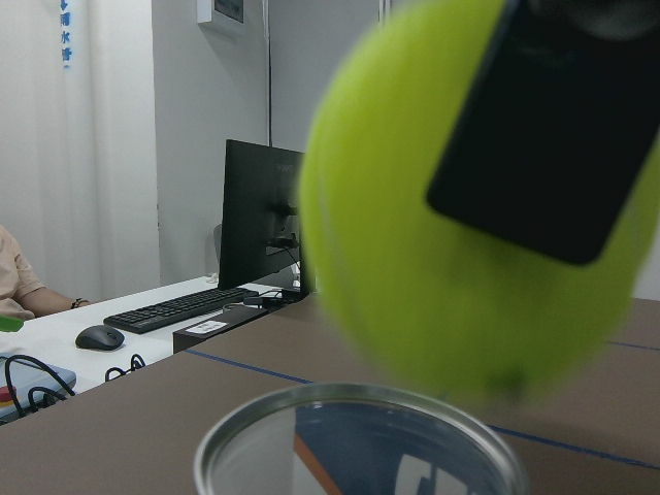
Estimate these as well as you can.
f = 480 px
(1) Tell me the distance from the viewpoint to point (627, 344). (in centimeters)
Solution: 81.9 cm
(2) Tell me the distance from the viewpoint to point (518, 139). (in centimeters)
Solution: 15.3 cm
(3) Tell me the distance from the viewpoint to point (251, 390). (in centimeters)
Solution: 62.2 cm
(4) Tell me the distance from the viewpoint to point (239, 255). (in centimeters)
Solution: 105.4 cm
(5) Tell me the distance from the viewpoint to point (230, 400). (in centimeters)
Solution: 59.5 cm
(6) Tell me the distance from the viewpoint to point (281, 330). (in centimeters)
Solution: 86.2 cm
